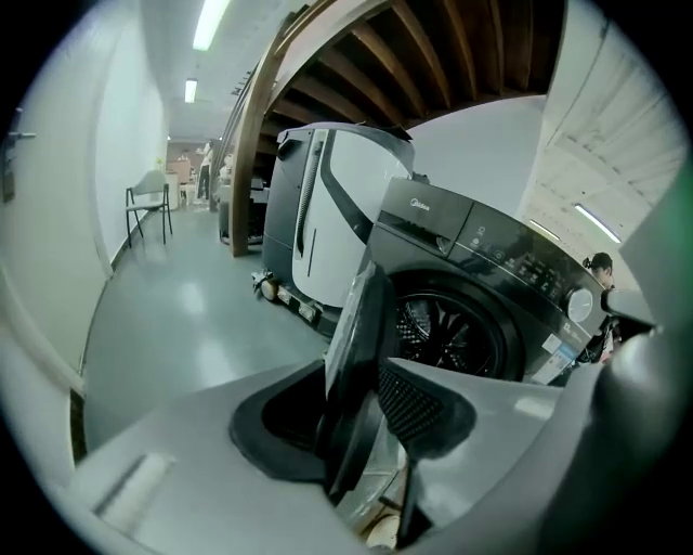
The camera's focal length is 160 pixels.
How far away does the white appliance located at (324, 216) sit from the point where this was shot? Answer in centimeters.
63.9 centimetres
What's the camera's distance to the spot at pixel (292, 246)? Answer in centimeters.
75.7 centimetres
Estimate the distance between the camera and the spot at pixel (261, 368). Answer in centimeters.
71.2 centimetres
What is the true 3D distance from the spot at pixel (279, 362) to the white appliance located at (324, 216)? Answer in centimeters.
74.8 centimetres
From the camera, how far is the spot at pixel (397, 222)? Answer in centimeters.
36.3 centimetres
Depth to the spot at pixel (266, 312), please. Answer in centimeters.
97.9 centimetres
